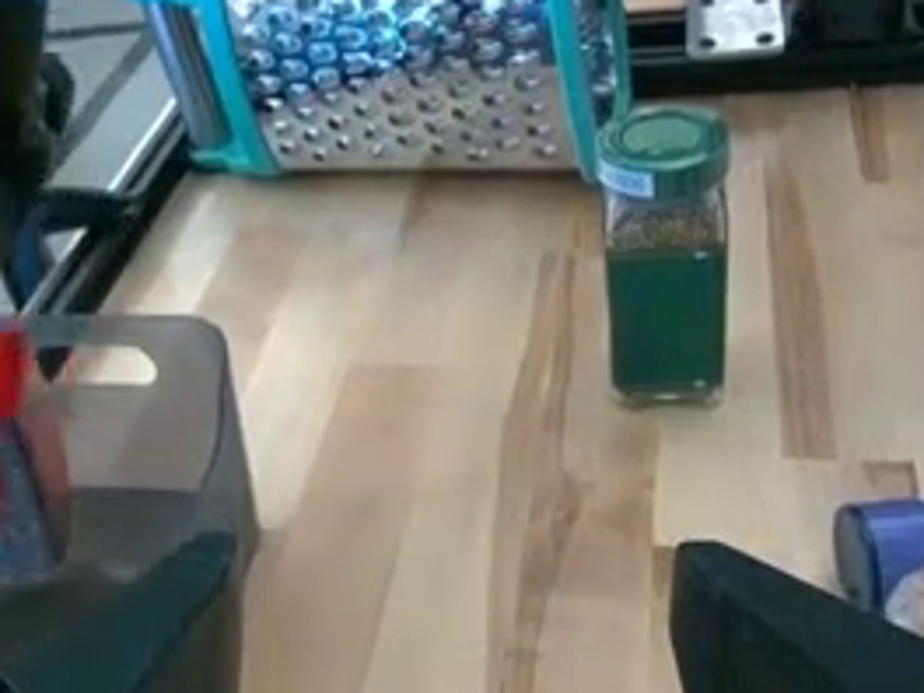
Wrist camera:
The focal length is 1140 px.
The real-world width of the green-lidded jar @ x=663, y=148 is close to 0.041m.
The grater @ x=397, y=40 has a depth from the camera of 0.532m.
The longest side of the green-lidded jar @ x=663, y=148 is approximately 0.110m.
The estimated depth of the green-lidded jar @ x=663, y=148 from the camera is 0.382m.
